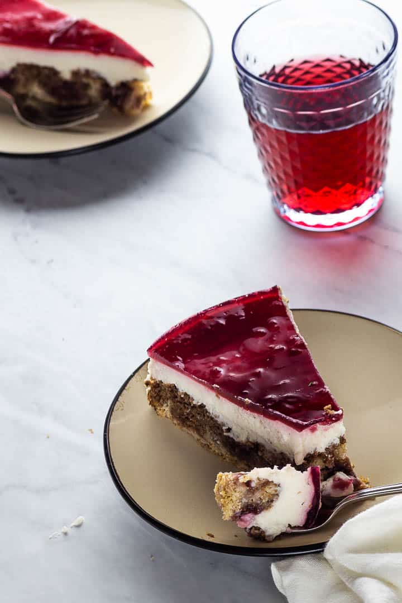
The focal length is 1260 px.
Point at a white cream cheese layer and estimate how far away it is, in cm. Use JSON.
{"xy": [249, 419], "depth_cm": 53.5}
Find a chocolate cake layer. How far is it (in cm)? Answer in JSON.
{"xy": [226, 443], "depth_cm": 55.1}
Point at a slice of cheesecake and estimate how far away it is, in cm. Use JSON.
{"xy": [249, 387], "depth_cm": 53.1}
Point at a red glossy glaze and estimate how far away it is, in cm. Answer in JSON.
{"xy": [250, 359], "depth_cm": 54.0}
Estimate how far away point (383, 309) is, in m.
0.610
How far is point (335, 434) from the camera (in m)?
0.518
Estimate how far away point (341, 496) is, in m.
0.514
